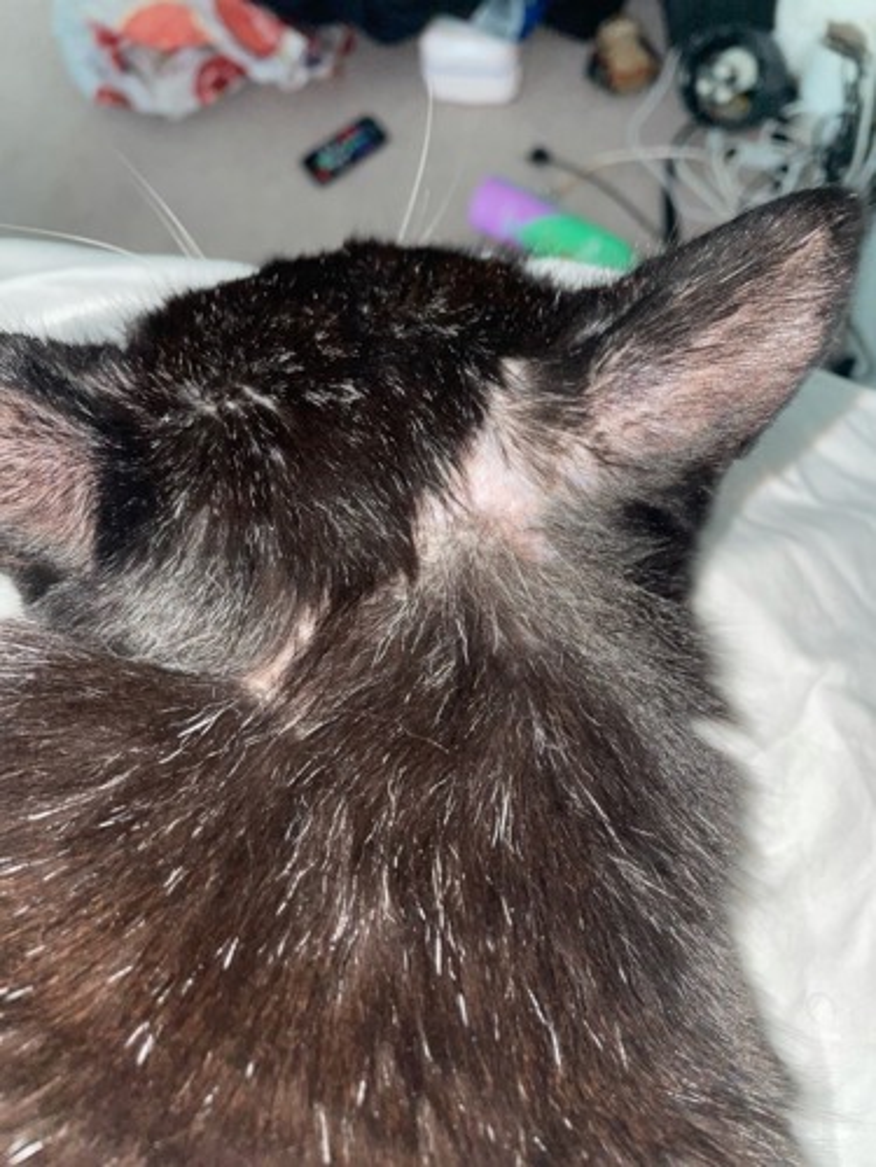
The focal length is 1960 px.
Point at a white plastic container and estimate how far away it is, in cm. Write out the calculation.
Pixel: (468, 64)
Edges: (421, 40), (519, 87)
Size in pixels = sqrt((519 - 421)**2 + (87 - 40)**2) = 109 px
True size ~ 7.8 cm
Distance = focal length * true size / size in pixels = 1960 * 7.8 / 109 = 140.3 cm
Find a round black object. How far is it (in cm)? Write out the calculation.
Pixel: (734, 75)
Edges: (680, 61), (793, 94)
Size in pixels = sqrt((793 - 680)**2 + (94 - 61)**2) = 118 px
True size ~ 8.2 cm
Distance = focal length * true size / size in pixels = 1960 * 8.2 / 118 = 136.2 cm
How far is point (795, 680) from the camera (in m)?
1.144
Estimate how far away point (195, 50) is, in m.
1.406
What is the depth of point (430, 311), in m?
0.911
